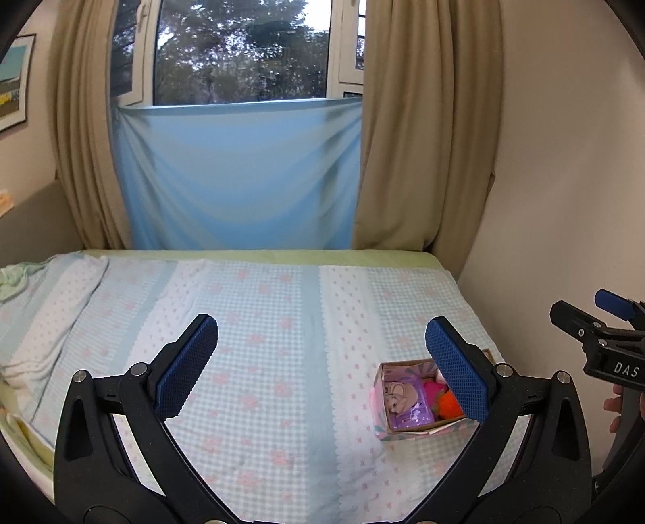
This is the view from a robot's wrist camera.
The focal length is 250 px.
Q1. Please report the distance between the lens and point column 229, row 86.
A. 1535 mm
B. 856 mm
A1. B

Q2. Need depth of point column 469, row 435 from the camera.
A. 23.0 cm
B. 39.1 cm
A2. B

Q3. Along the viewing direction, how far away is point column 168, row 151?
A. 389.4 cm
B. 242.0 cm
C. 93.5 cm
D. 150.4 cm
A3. C

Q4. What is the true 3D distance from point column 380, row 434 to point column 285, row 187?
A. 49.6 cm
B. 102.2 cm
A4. B

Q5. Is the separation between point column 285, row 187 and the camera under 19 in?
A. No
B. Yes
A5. A

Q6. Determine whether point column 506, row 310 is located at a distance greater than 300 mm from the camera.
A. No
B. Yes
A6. B

